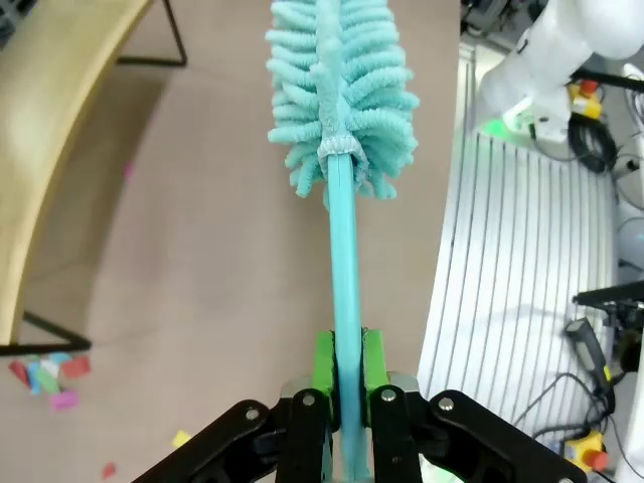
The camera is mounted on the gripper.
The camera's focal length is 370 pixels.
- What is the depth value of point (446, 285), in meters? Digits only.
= 0.586
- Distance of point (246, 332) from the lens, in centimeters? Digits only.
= 40.0
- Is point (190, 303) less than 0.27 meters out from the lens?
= No
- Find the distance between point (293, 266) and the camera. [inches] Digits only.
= 16.6
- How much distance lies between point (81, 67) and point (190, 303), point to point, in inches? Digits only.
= 11.3
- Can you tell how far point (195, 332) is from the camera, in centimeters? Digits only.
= 39.4
